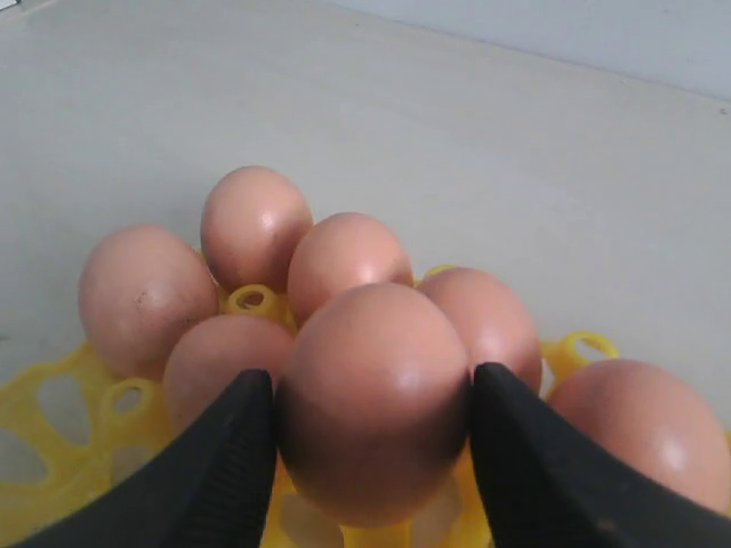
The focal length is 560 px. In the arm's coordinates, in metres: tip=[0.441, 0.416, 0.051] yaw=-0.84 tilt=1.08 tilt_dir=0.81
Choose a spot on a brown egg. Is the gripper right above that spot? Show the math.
Brown egg: pixel (376, 331)
Where the gripper would land: (370, 409)
Error right in the picture ≈ 0.004 m
Error up in the picture ≈ 0.004 m
Picture right, in the arm's axes = (cos(yaw), sin(yaw)) = (cos(-0.84), sin(-0.84)) = (0.667, -0.745)
Picture up, in the arm's axes = (-sin(yaw), cos(yaw)) = (0.745, 0.667)
Move = error right · picture right + error up · picture up = 0.004 · (0.667, -0.745) + 0.004 · (0.745, 0.667) = (0.006, 0.000) m
Target = tip + move = (0.441, 0.416) + (0.006, 0.000) = (0.447, 0.416) m
Distance to move = √(0.006² + 0.000²) = 0.006 m
Lined up (within 0.02 m)? 0.006 < 0.02, so yes
